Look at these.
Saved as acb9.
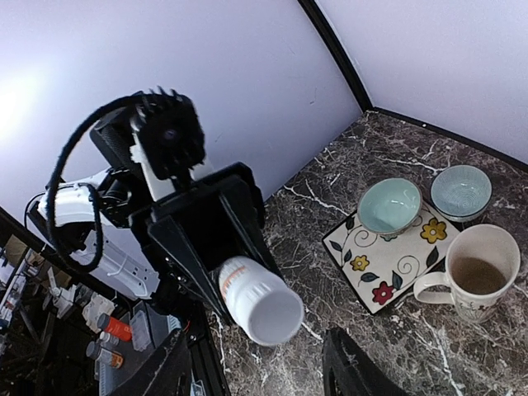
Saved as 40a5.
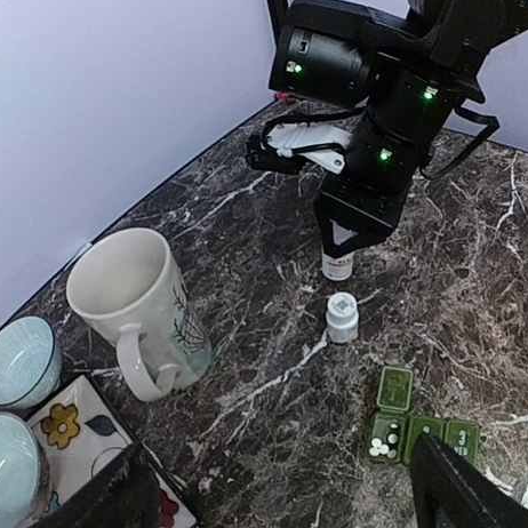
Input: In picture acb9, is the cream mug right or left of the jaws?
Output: right
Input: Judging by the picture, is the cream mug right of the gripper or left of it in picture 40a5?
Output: left
